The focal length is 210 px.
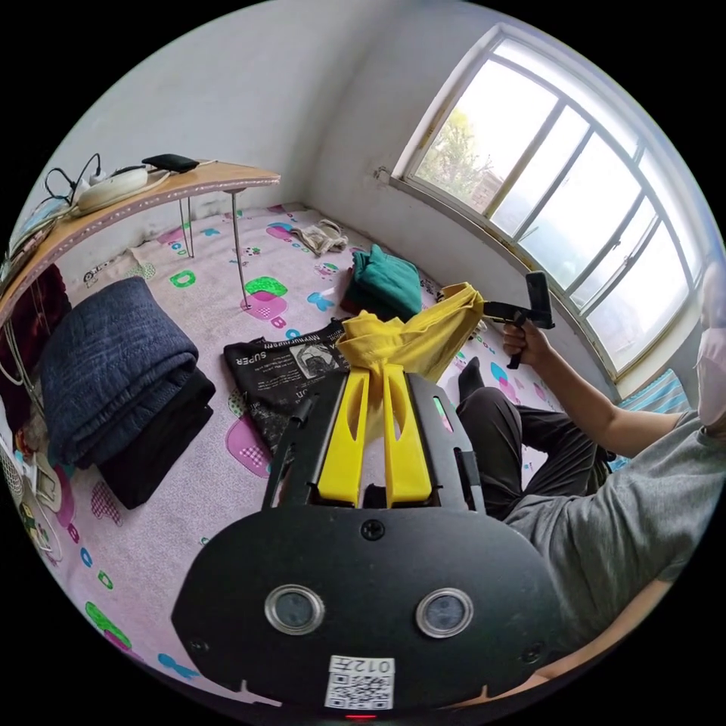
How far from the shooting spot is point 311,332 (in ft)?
2.32

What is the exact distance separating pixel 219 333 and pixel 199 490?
43.2cm

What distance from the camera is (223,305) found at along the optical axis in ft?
1.97

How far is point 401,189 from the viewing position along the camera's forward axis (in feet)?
3.87

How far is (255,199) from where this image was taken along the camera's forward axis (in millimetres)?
1030

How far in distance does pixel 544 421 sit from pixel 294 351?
36.77 inches

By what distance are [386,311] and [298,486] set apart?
844mm

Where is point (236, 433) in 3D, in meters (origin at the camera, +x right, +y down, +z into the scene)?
(-0.296, 0.149, 0.424)

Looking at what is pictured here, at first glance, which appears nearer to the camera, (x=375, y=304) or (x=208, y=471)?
(x=208, y=471)

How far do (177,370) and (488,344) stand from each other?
1.54 m

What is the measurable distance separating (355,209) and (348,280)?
874 mm

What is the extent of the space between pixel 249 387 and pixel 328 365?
0.783 feet

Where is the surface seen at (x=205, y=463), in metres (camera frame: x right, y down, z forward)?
(-0.343, 0.202, 0.353)

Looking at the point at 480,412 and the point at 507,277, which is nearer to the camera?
the point at 480,412

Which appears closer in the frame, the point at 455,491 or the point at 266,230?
the point at 455,491

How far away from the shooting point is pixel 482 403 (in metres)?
0.61

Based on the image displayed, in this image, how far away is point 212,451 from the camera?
37.4cm

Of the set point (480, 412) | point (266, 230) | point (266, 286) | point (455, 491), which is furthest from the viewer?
point (266, 230)

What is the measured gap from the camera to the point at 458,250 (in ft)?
4.40

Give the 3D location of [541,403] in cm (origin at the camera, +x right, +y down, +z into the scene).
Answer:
(129.3, 25.4, 123.0)

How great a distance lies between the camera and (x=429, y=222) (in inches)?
50.57

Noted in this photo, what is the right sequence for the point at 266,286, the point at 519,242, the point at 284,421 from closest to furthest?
the point at 284,421, the point at 266,286, the point at 519,242

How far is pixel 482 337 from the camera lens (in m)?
1.30
